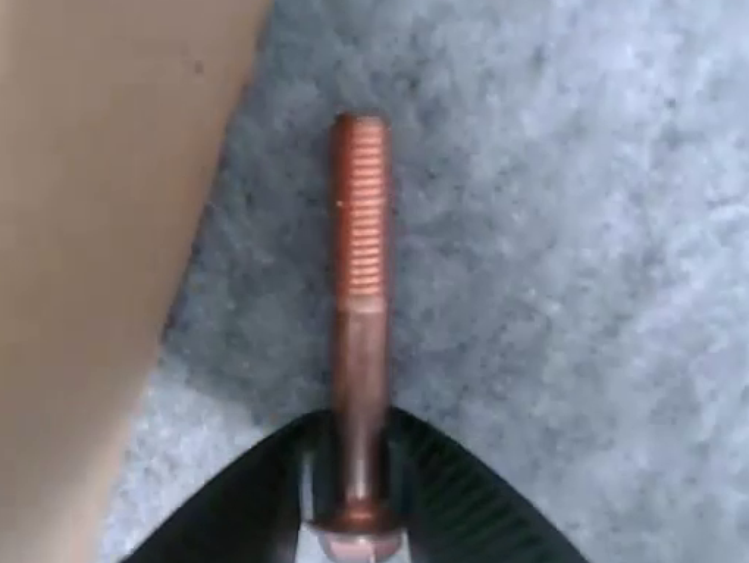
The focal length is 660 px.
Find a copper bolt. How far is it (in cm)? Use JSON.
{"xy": [360, 535], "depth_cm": 10.7}
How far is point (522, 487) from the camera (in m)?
0.126
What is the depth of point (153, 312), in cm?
10.7
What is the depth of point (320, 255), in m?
0.113
